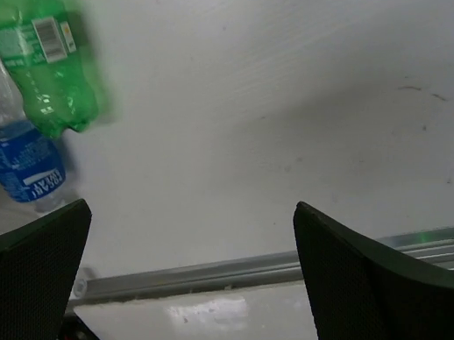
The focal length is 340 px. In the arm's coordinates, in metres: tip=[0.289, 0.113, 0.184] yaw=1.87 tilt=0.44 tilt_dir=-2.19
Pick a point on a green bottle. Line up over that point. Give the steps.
Green bottle: at (43, 57)
Going straight down, the gripper lands at: (254, 88)
Error right in the picture: about -0.159 m
Error up in the picture: about 0.027 m
Picture right, in the arm's axes = (cos(yaw), sin(yaw)) = (cos(1.87), sin(1.87)) = (-0.295, 0.956)
Picture up, in the arm's axes = (-sin(yaw), cos(yaw)) = (-0.956, -0.295)
Move = error right * picture right + error up * picture up = -0.159 * (-0.295, 0.956) + 0.027 * (-0.956, -0.295) = (0.021, -0.160) m
New position = tip + move = (0.289, 0.113) + (0.021, -0.160) = (0.310, -0.047) m
Distance to move = sqrt(0.021^2 + (-0.160)^2) = 0.161 m
Lined up before moving (within 0.02 m)? 0.161 >= 0.02, so no
